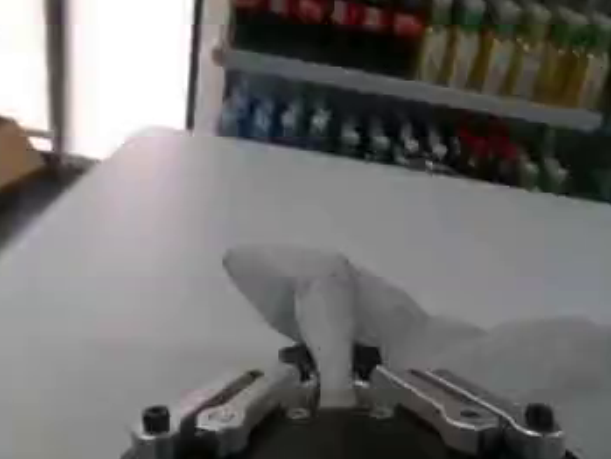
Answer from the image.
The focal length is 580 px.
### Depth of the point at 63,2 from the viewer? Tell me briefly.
The camera is separated from the point at 63,2 by 183.9 cm.

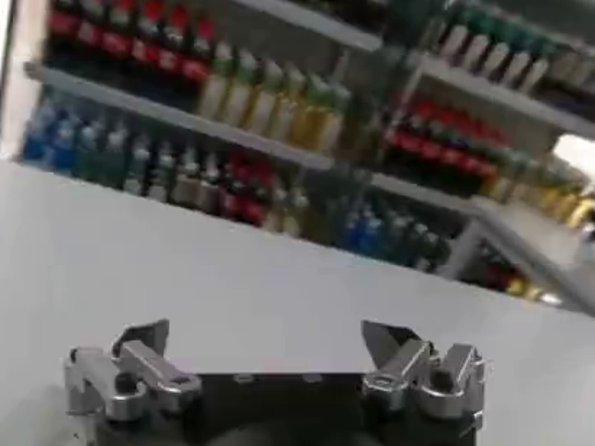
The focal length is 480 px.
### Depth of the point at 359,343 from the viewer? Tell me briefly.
The camera is separated from the point at 359,343 by 50.3 cm.

